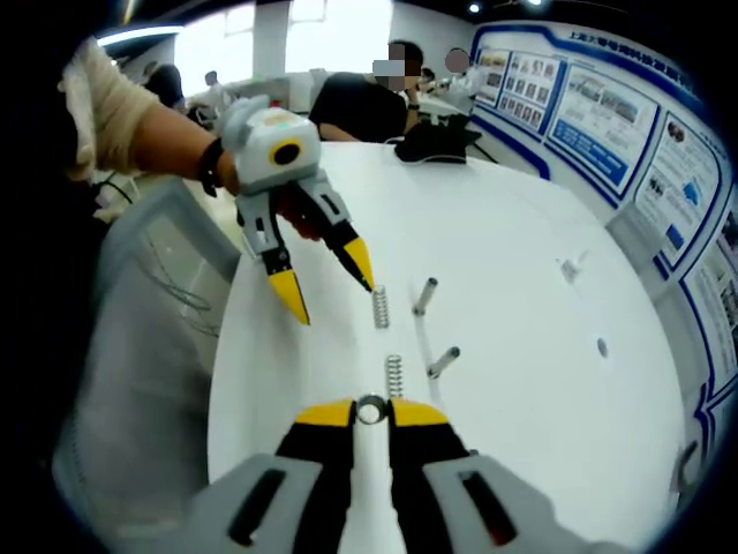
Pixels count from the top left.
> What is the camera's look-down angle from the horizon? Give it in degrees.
50 degrees.
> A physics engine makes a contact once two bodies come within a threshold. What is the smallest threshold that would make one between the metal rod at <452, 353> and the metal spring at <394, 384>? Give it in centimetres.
3cm.
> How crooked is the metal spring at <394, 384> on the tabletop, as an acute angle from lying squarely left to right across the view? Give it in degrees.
90 degrees.
